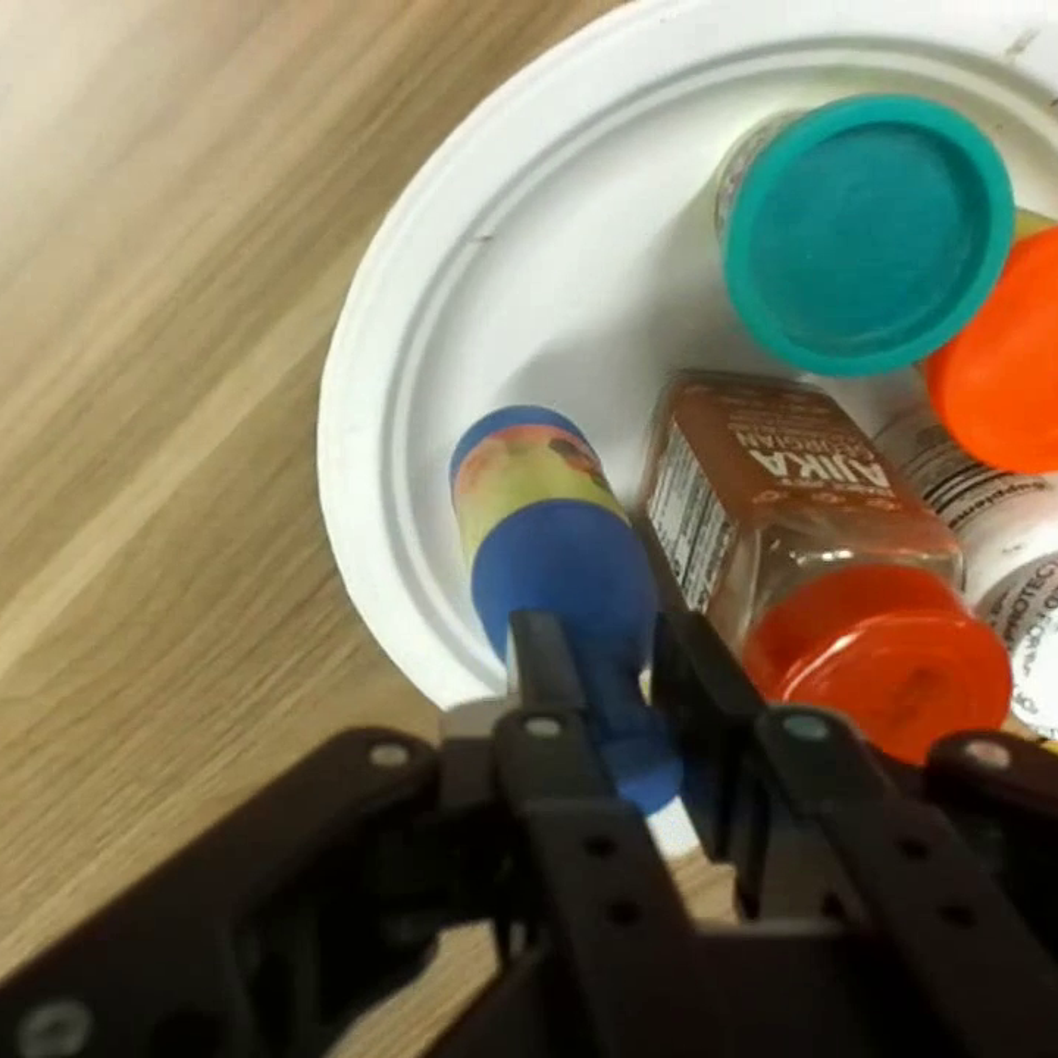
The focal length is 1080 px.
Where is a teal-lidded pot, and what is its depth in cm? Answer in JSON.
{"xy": [860, 188], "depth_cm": 19.5}
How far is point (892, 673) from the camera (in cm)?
18.4
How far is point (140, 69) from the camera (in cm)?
23.3
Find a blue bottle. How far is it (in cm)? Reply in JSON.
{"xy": [553, 545], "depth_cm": 18.0}
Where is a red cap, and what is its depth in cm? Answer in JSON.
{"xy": [866, 648], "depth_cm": 18.1}
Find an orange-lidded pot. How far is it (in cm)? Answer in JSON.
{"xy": [1055, 379], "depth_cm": 21.5}
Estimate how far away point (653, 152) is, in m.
0.239
